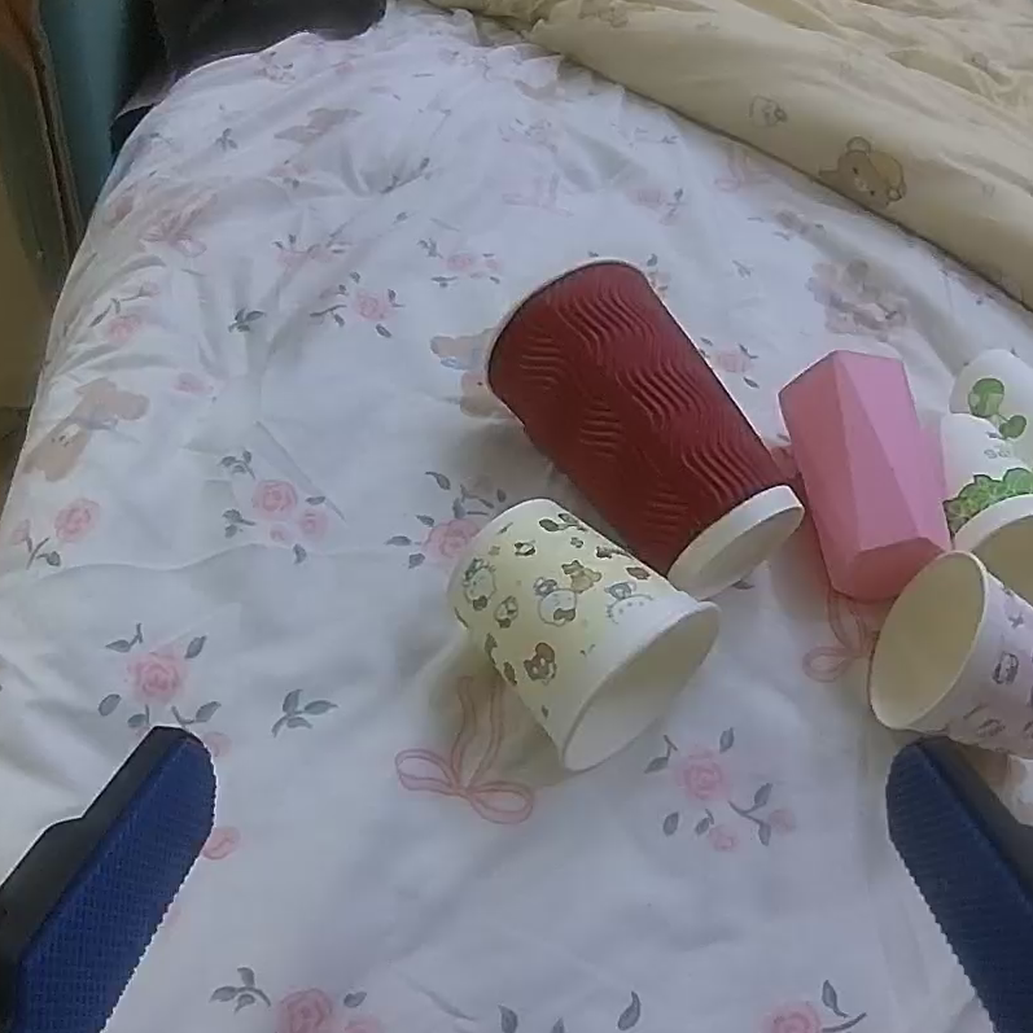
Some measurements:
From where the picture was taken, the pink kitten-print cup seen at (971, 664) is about 24 cm away.
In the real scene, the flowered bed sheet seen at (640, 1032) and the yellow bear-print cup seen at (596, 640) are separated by 12 cm, point to point.
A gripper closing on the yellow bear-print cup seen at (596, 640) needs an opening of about 6 cm.
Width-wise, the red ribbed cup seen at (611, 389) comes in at 7 cm.
